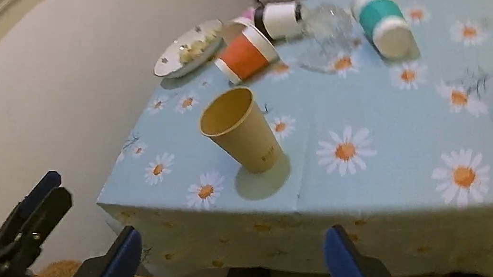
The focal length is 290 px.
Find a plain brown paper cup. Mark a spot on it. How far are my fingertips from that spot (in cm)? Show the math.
Where the fingertips would meet: pixel (233, 236), depth ≈ 12.9 cm
Plain brown paper cup: pixel (235, 105), depth ≈ 34.0 cm
Forward = object depth - fingertip depth = 34.0 - 12.9 = 21.1 cm
Right of the fingertips ≈ 0.4 cm
Down from the fingertips ≈ -9.6 cm
Straight-line distance = sqrt(forward^2 + right^2 + down^2) = sqrt(21.1^2 + 0.4^2 + (-9.6)^2) = 23.2 cm
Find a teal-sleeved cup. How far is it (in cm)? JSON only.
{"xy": [380, 17], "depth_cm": 31.2}
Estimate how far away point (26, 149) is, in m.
0.657
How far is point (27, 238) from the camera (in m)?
0.154
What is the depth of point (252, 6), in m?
1.727
